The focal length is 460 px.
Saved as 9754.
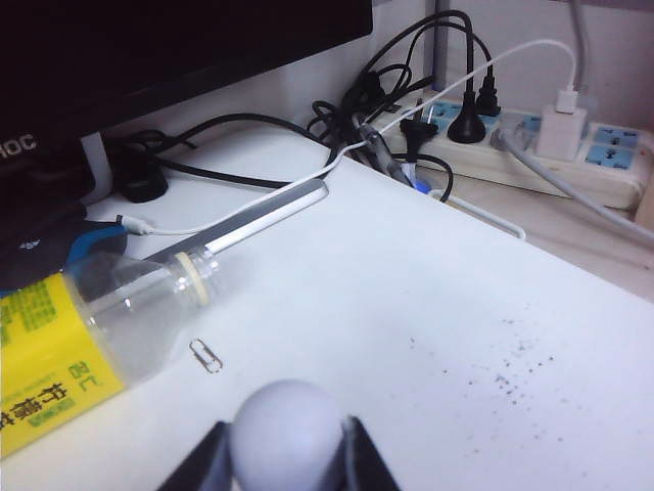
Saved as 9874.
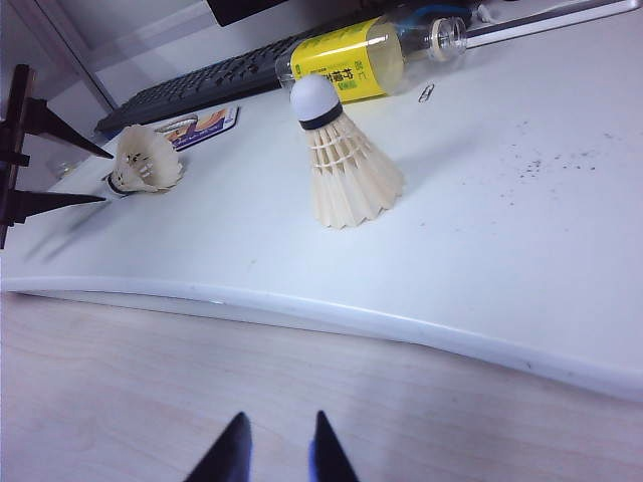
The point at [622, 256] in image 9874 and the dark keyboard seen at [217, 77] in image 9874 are 56 cm apart.
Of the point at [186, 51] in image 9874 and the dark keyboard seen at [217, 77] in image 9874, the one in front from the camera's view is the dark keyboard seen at [217, 77] in image 9874.
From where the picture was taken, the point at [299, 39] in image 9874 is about 59 cm away.
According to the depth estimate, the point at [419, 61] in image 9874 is 39 cm from the camera.
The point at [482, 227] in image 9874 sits 23 cm from the camera.
